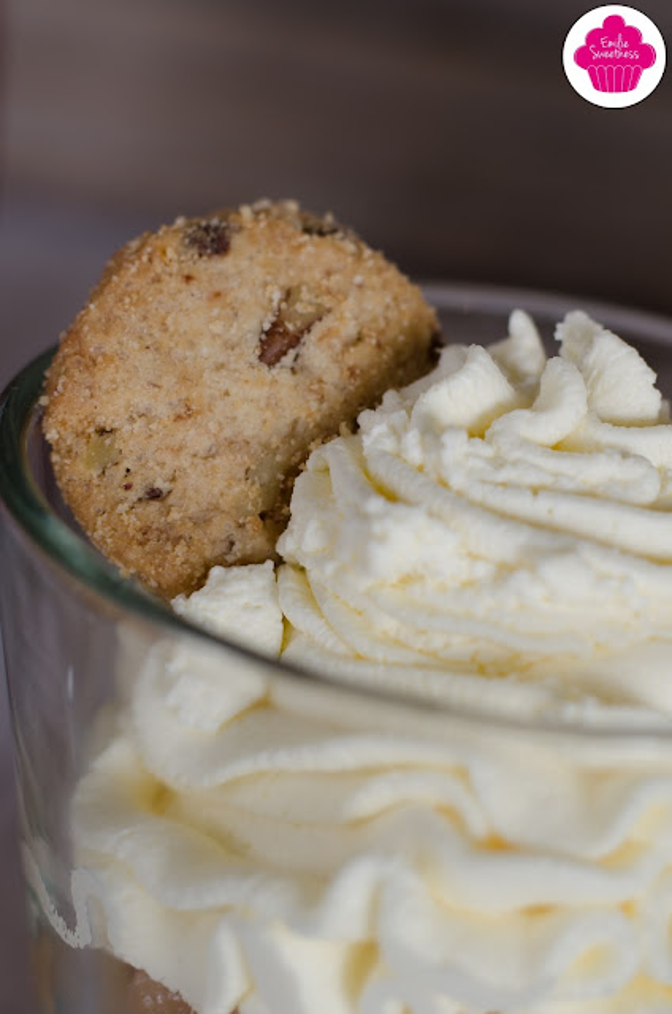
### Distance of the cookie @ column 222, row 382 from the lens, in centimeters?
21.9 cm

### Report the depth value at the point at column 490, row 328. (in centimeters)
27.3 cm

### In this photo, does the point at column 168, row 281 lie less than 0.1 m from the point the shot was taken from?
No

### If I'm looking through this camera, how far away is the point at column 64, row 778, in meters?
0.206 m

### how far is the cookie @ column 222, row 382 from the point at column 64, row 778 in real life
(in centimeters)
4.6 cm

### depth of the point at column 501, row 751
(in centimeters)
18.0 cm

